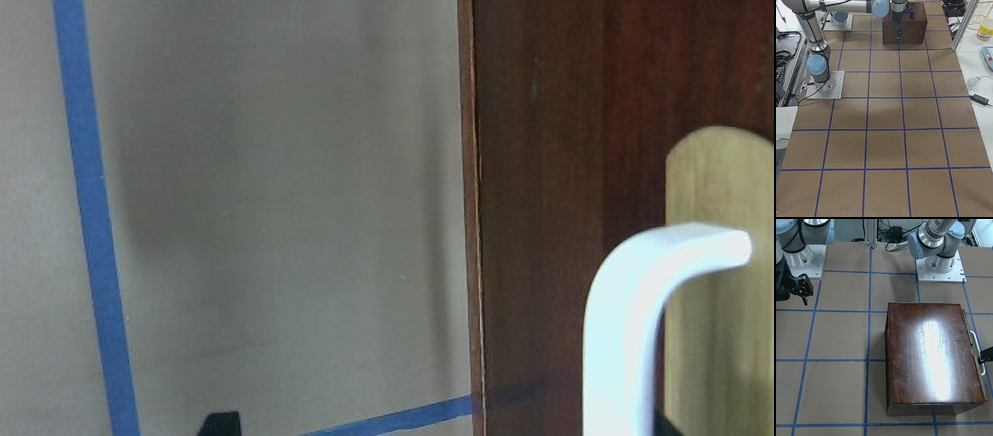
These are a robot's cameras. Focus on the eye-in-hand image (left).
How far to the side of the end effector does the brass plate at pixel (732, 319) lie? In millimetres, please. Right 66 mm
